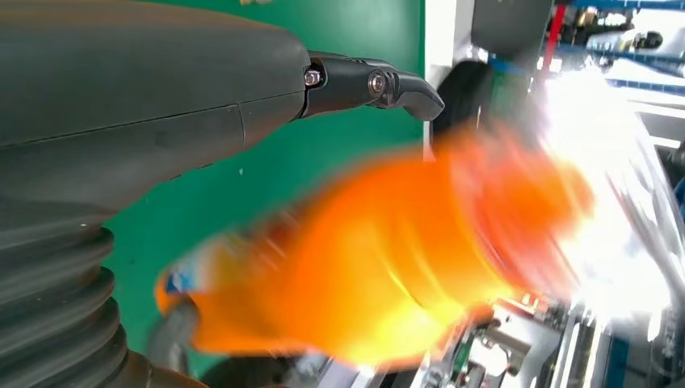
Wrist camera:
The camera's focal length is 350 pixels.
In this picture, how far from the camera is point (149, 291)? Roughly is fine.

I'd estimate 38 centimetres.

